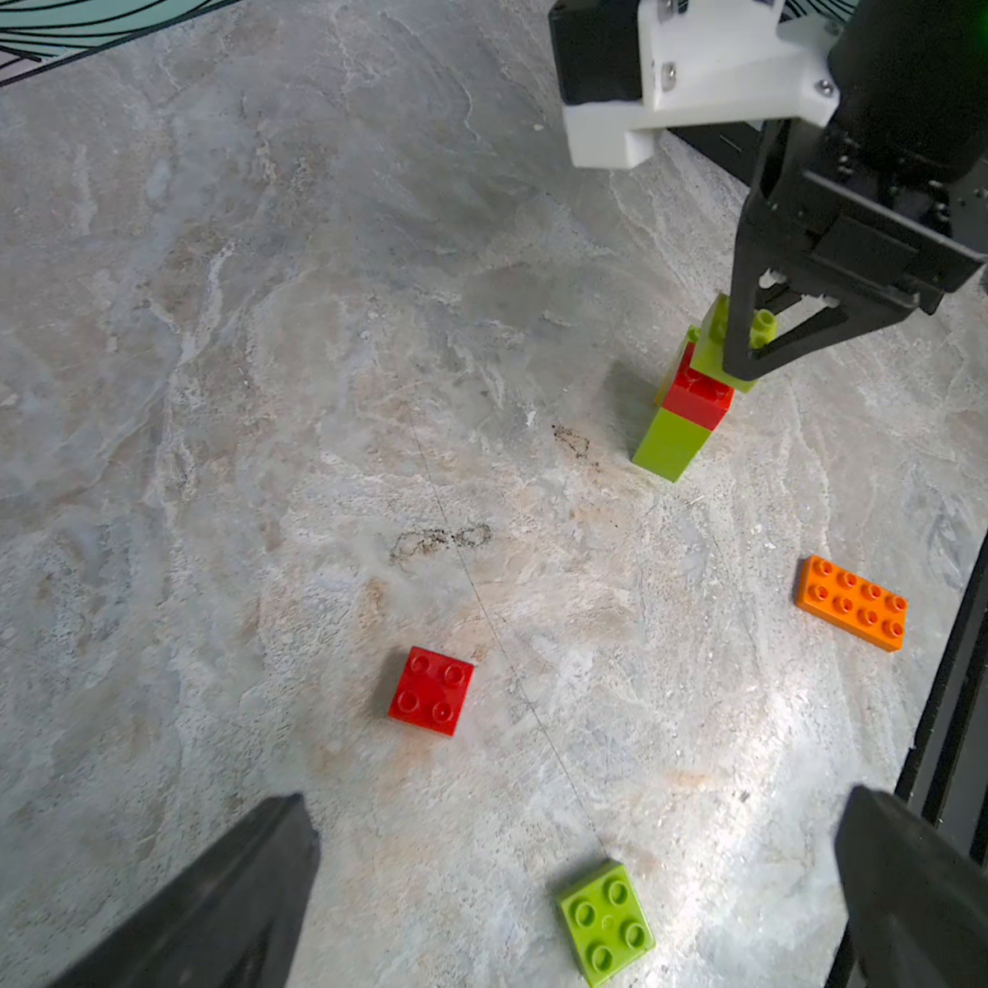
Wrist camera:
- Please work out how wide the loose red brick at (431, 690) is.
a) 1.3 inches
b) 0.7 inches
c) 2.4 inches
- a
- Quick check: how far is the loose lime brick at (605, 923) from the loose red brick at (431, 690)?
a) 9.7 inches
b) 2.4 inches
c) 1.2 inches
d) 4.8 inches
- d
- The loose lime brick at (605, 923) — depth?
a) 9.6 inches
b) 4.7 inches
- a
